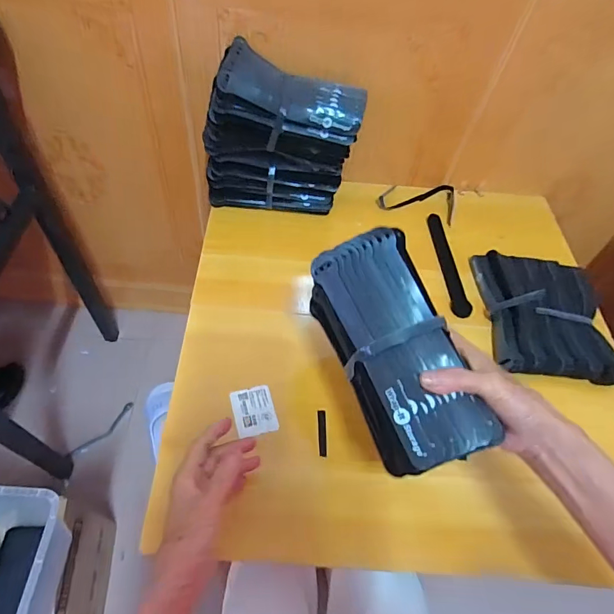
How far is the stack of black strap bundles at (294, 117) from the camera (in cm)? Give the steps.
Edges: (268, 60), (215, 207)
True span: about 23.5 cm
Apparent span = sqrt((268 - 215)^2 + (207 - 60)^2) = 156 px
Focal length: about 410 px
Distance = focal length * true span / apparent span = 410 * 23.5 / 156 = 61.8 cm
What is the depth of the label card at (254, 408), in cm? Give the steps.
Edges: (248, 388), (259, 435)
True span: about 5.8 cm
Apparent span = sqrt((259 - 248)^2 + (435 - 388)^2) = 48 px
Distance = focal length * true span / apparent span = 410 * 5.8 / 48 = 49.5 cm
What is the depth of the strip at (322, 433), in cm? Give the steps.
Edges: (321, 410), (323, 457)
True span: about 5.6 cm
Apparent span = sqrt((323 - 321)^2 + (457 - 410)^2) = 47 px
Distance = focal length * true span / apparent span = 410 * 5.6 / 47 = 48.9 cm
